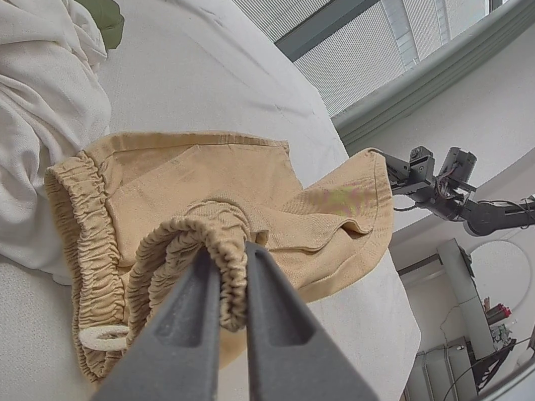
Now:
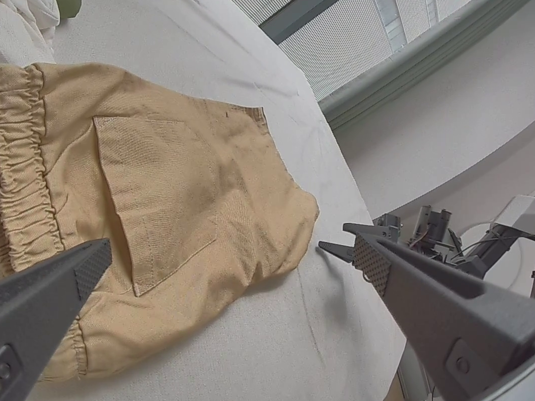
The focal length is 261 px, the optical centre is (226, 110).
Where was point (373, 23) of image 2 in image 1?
[384, 38]
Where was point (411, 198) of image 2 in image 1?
[418, 218]
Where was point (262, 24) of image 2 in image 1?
[278, 41]
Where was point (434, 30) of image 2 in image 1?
[446, 46]
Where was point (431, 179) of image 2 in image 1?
hidden
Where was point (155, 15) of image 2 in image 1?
[185, 42]
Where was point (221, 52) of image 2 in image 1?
[244, 75]
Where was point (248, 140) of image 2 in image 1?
[273, 164]
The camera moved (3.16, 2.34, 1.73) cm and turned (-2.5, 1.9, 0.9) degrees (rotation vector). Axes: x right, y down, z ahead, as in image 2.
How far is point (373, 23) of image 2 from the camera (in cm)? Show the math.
Match in image 1: (384, 38)
Lens distortion: too large to triangulate
Estimated depth ≈ 146.1 cm
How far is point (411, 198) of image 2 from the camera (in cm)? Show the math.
Match in image 1: (418, 218)
Lens distortion: too large to triangulate
Estimated depth ≈ 161.1 cm
